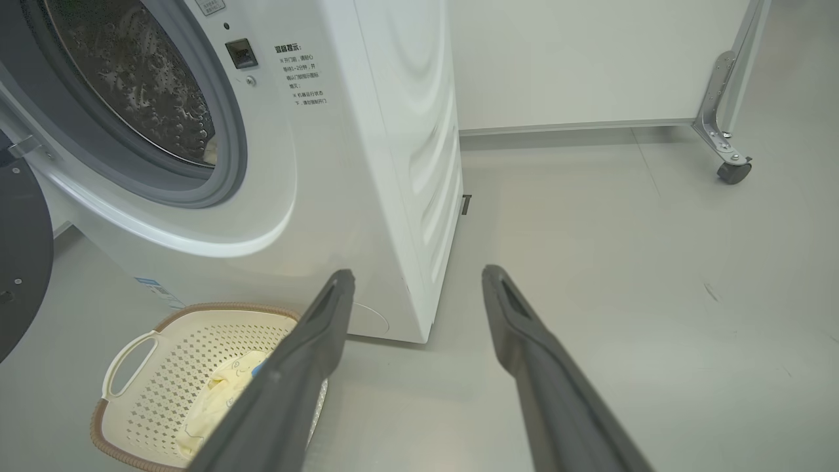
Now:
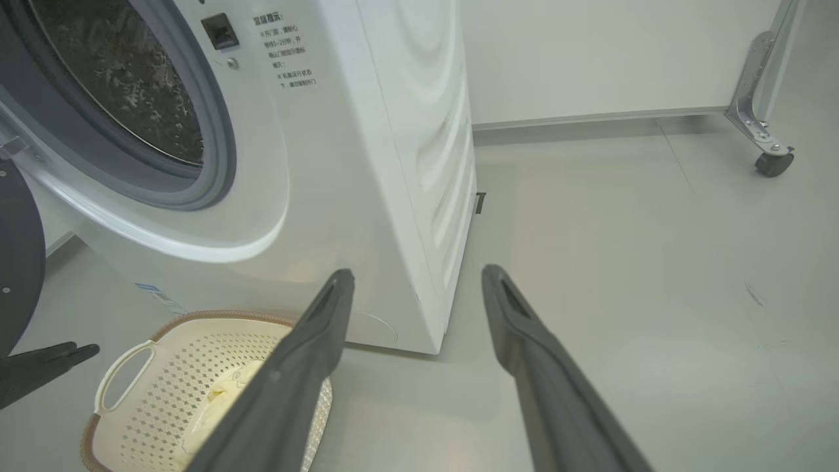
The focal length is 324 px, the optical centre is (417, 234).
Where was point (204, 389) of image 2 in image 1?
[204, 378]
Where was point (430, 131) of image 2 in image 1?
[421, 140]
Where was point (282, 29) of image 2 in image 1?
[299, 57]
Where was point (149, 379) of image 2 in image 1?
[153, 367]
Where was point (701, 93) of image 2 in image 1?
[670, 106]
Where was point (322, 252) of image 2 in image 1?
[322, 247]
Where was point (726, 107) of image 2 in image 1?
[693, 119]
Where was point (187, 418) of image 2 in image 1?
[188, 406]
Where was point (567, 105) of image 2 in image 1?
[548, 114]
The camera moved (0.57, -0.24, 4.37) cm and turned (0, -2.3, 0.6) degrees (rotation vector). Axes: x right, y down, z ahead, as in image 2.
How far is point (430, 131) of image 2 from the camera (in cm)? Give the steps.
Same point in image 1: (421, 140)
Lens distortion: small
Without the rotation = (421, 140) rotated by (0, 2.3, -0.6) degrees = (433, 140)
Disparity in y = 140 - 131 = 9 px, too small to triangulate
Depth ≈ 40.3 cm
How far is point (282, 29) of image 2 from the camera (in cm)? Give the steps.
Same point in image 1: (299, 57)
Lens distortion: small
Without the rotation = (299, 57) rotated by (0, 2.3, -0.6) degrees = (312, 61)
Disparity in y = 61 - 29 = 32 px
Pixels from centre = 61 - 234 = -173 px
Depth = (focal length × move down - pixels from centre × move ahead) / disparity = (324 × (-0.24) - (-173) × 4.37) / 32 = (-77.76 - (-756.01)) / 32 = 678.25 / 32 = 21.2 cm
